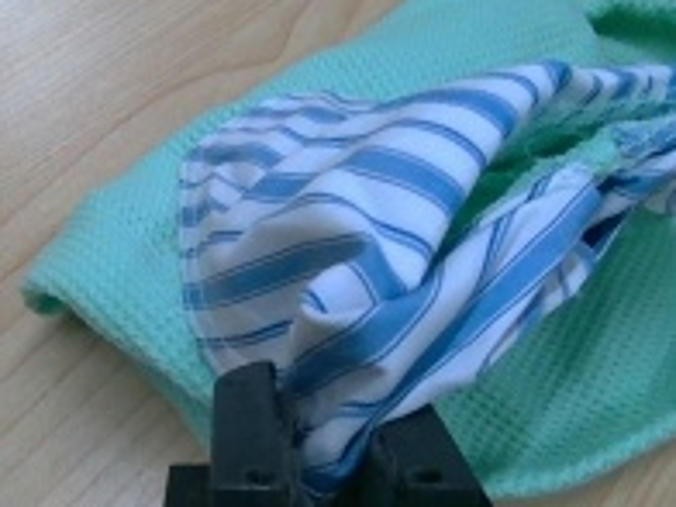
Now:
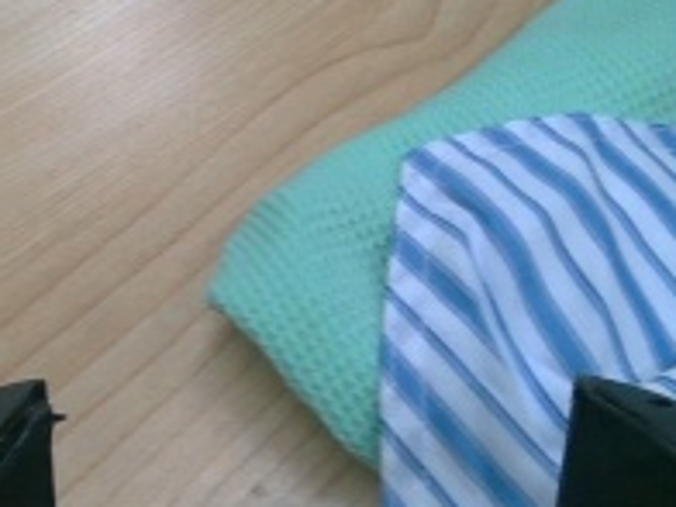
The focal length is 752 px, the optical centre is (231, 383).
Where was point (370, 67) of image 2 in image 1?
[222, 88]
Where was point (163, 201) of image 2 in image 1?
[8, 224]
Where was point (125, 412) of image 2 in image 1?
out of view
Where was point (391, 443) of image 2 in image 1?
moved
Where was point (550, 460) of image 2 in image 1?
hidden
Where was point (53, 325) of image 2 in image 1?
out of view
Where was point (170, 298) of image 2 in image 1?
[12, 326]
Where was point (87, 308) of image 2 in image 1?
out of view
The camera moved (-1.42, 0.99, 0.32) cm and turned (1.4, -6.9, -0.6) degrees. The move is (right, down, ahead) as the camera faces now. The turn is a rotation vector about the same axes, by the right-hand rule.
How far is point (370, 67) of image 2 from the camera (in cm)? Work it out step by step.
Same point in image 1: (222, 88)
Lens distortion: small
Corrected for the turn = (222, 88) rotated by (-1.4, 6.9, 0.6) degrees = (316, 108)
Shift in x = 316 - 370 = -54 px
Pixels from centre = 316 - 231 = 85 px
Depth = (focal length · move right - pixels from centre · move ahead) / shift = (752 · (-1.42) - 85 · 0.32) / (-54) = (-1067.84 - 27.2) / (-54) = -1095.04 / (-54) = 20.3 cm
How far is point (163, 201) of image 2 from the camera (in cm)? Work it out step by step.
Same point in image 1: (8, 224)
Lens distortion: small
Corrected for the turn = (8, 224) rotated by (-1.4, 6.9, 0.6) degrees = (106, 245)
Shift in x = 106 - 163 = -57 px
Pixels from centre = 106 - 231 = -125 px
Depth = (focal length · move right - pixels from centre · move ahead) / shift = (752 · (-1.42) - (-125) · 0.32) / (-57) = (-1067.84 - (-40)) / (-57) = -1027.84 / (-57) = 18.0 cm
